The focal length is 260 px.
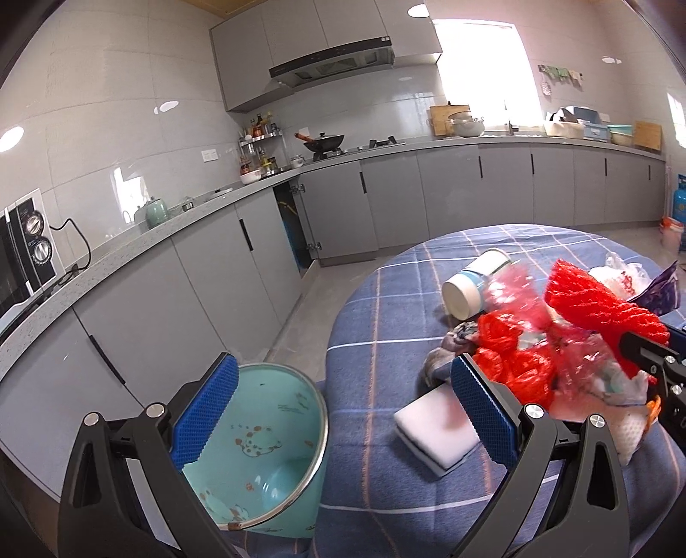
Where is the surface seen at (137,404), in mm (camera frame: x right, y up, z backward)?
(-531, -314, -472)

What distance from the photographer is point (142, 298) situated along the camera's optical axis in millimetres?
557

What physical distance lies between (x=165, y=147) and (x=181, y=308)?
3.858 ft

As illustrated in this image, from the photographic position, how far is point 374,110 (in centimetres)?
188.6

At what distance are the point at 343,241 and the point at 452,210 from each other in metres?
0.826

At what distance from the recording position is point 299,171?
5.555ft

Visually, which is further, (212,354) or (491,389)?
(212,354)

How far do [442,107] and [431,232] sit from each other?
1083 mm

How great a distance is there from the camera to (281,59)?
1.468m

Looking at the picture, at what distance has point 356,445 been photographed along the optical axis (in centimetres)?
18.0

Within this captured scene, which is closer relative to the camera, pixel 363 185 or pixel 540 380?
pixel 540 380

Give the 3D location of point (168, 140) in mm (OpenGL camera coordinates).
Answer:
(-1087, 877, -1195)

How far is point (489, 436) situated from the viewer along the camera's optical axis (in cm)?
6.9

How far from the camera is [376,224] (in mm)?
1829

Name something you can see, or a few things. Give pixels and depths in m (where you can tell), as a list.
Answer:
- white sponge block (437, 434): 0.146 m
- microwave (22, 253)
- paper cup (472, 283): 0.273 m
- blue gas cylinder (680, 202)
- teal trash bin (257, 451): 0.362 m

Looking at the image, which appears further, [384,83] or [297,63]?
[384,83]

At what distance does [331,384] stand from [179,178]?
164.6 centimetres

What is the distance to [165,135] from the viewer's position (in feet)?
3.833
